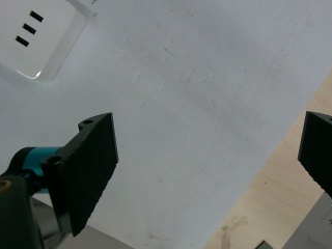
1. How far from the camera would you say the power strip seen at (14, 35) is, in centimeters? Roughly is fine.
approximately 23 centimeters
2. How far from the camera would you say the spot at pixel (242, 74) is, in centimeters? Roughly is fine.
approximately 27 centimeters
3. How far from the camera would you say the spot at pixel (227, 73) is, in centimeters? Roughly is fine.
approximately 27 centimeters
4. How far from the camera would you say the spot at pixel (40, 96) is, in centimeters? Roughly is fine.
approximately 27 centimeters
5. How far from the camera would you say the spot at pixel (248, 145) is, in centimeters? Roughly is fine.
approximately 28 centimeters
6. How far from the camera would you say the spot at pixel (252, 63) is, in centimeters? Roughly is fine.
approximately 27 centimeters
